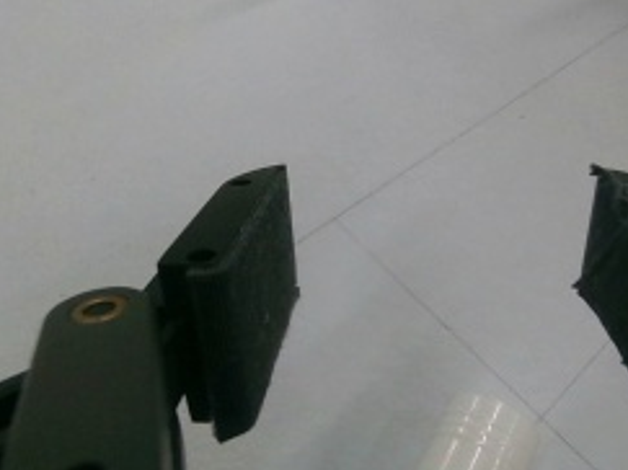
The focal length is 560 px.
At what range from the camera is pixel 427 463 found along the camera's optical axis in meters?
0.13

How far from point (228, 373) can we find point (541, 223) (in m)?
0.14

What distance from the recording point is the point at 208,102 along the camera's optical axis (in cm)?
22.6

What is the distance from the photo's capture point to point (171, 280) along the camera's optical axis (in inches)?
3.35

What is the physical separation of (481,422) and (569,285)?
0.07m

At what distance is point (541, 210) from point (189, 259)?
0.15 meters

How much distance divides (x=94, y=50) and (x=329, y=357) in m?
0.16

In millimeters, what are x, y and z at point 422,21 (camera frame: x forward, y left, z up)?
(258, -51, 98)

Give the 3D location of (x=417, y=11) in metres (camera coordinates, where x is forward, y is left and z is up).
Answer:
(0.262, -0.049, 0.104)

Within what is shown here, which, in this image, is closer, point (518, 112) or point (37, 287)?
point (37, 287)

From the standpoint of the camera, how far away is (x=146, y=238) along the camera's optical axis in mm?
189

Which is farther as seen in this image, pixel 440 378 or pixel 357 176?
pixel 357 176

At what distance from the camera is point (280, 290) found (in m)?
0.11

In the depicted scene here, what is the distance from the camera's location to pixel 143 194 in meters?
0.20

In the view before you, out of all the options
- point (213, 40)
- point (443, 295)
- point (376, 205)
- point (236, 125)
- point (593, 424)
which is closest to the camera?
point (593, 424)

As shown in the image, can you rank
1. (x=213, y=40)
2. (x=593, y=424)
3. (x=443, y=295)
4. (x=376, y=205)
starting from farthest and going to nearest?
(x=213, y=40), (x=376, y=205), (x=443, y=295), (x=593, y=424)

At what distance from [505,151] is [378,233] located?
2.57 inches

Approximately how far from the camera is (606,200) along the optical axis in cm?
9.6

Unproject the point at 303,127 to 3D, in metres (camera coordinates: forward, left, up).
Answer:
(0.219, 0.003, 0.041)

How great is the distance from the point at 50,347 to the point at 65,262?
0.377 ft

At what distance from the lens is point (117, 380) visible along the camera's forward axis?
0.07m

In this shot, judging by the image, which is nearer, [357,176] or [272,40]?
[357,176]

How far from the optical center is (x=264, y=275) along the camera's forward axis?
9.8 cm
